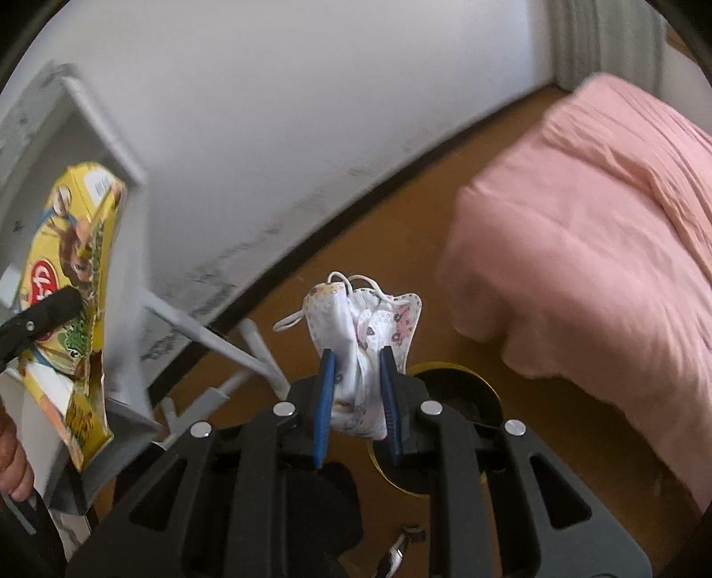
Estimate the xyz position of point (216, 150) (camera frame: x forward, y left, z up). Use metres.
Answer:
(0.567, 0.365, 0.366)

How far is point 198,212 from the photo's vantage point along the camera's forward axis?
64.2 cm

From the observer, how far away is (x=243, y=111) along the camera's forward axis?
54.4cm

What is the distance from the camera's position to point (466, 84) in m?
0.90

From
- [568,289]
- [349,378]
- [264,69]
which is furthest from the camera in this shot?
[264,69]

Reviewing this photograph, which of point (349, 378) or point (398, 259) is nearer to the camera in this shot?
point (349, 378)

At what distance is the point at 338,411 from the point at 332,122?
0.84m

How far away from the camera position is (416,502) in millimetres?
495

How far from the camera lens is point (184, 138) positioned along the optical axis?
19.10 inches

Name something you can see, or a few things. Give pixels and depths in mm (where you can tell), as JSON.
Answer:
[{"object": "pink bed", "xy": [600, 231]}, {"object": "brown wooden floor", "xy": [445, 178], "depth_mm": 1022}, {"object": "crumpled white patterned face mask", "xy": [365, 330], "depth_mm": 129}]

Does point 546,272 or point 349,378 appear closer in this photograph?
point 349,378

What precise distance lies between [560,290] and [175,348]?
112.6 centimetres

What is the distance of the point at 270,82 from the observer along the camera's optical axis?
53.0 centimetres

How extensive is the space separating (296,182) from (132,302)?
0.72 m

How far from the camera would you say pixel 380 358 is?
0.383 feet

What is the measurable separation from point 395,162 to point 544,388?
0.93m

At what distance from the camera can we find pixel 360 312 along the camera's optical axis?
0.13m

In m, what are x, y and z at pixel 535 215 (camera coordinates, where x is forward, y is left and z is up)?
(0.335, -0.268, 0.114)
